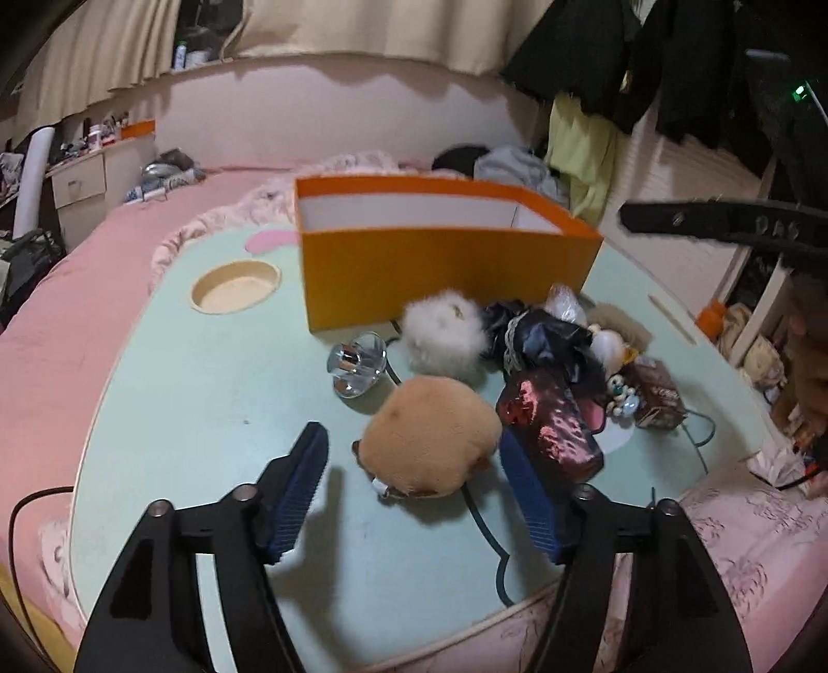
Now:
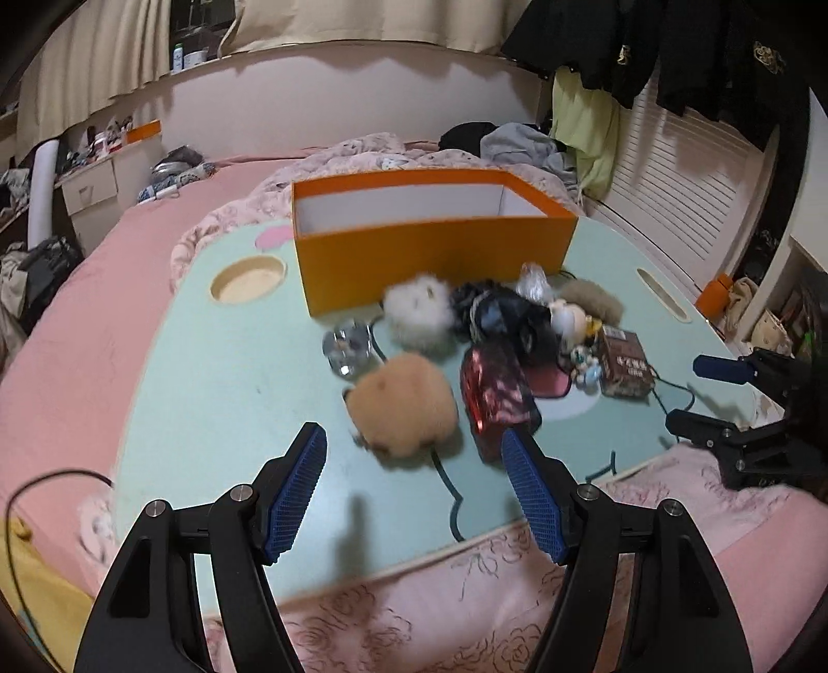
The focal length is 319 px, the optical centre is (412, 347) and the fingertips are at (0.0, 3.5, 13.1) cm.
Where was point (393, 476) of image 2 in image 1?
[423, 530]
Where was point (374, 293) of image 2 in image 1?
[383, 310]
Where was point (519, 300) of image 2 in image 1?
[563, 322]
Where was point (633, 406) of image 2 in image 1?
[664, 438]
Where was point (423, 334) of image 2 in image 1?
[453, 359]
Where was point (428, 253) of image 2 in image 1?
[442, 266]
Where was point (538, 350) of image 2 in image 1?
[586, 381]
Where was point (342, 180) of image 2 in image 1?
[348, 181]
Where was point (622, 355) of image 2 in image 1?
[655, 385]
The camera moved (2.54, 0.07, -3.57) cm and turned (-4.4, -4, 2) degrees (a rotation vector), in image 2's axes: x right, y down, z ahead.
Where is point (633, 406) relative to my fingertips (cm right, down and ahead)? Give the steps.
Match in image 1: (664, 438)
Lens distortion: too large to triangulate
Depth ≈ 18.9 cm
Right of the camera ≈ 16.2 cm
Down from the camera ≈ 4.3 cm
From the fingertips = (right, down, depth) - fingertips = (16.2, 4.3, 18.9) - (0.0, 3.5, 13.1) = (16.2, 0.8, 5.8) cm
If I closed now, would that point be between the fingertips? no
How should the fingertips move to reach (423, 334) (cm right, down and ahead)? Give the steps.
Match in image 1: (453, 359)
Lens distortion: small
With the camera's turn undone = (453, 359) rotated by (4.4, 4, -2) degrees = (476, 333)
Shift in x = 476 - 423 = 53 px
Pixels from centre = 476 - 412 = 64 px
Depth = (focal length · move right - pixels from centre · move ahead) / shift = (319 · 2.54 - 64 · (-3.57)) / 53 = (810.26 - (-228.48)) / 53 = 1038.74 / 53 = 19.6 cm
Right of the camera = (x - centre x) · depth / focal length = (423 - 412) · 19.6 / 319 = 0.7 cm
Down from the camera = (y - centre y) · depth / focal length = (334 - 347) · 19.6 / 319 = -0.8 cm
From the fingertips = (right, down, depth) - fingertips = (0.7, -0.8, 19.6) - (0.0, 3.5, 13.1) = (0.7, -4.3, 6.5) cm
If I closed now, would that point be between the fingertips? no
